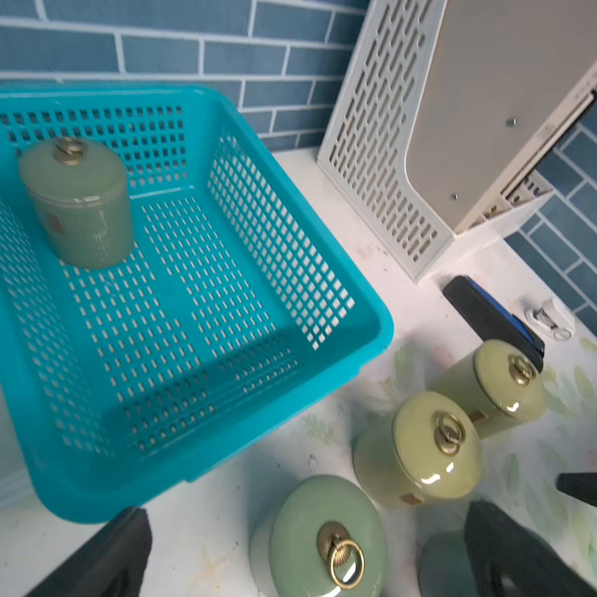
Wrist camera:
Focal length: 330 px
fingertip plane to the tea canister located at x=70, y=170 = 9.7 in
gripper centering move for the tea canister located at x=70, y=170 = 8.0 in left and 2.6 in up
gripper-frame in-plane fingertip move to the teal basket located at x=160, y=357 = 5.6 in left and 3.6 in down
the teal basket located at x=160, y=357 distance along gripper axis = 8.4 in
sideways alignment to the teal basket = 5.6 in left
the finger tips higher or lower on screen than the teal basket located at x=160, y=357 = lower
